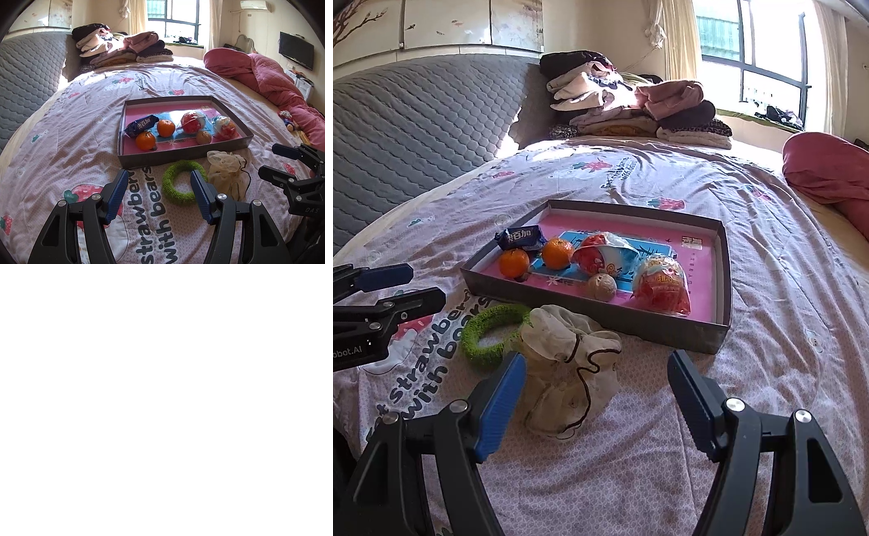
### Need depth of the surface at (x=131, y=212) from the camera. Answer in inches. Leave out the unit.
6.1

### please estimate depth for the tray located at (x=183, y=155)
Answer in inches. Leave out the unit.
8.8

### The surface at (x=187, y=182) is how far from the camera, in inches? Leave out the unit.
7.7

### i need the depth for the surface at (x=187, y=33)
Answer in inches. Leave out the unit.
97.6

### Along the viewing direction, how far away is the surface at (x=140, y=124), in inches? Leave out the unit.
9.5

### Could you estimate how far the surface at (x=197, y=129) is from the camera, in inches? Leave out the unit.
10.2

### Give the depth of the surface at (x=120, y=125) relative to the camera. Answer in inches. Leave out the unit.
10.9

